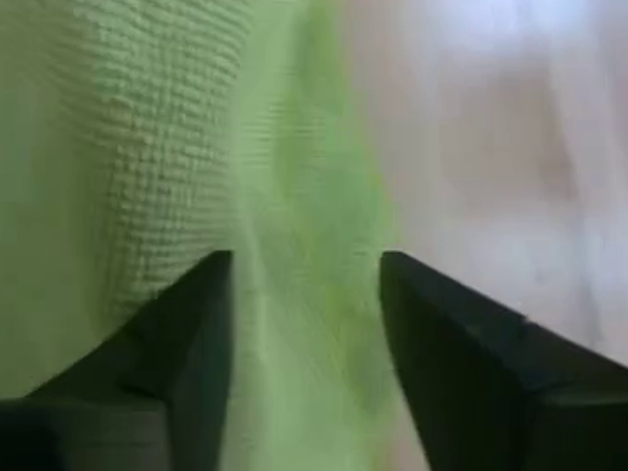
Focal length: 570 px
Input: Along the line the hand is pointing, how far ahead of the fingertips does the cloth near 296,242 lie? (in centimetres) Round it. Reply in plain English.
Output: That'd be 3 cm.
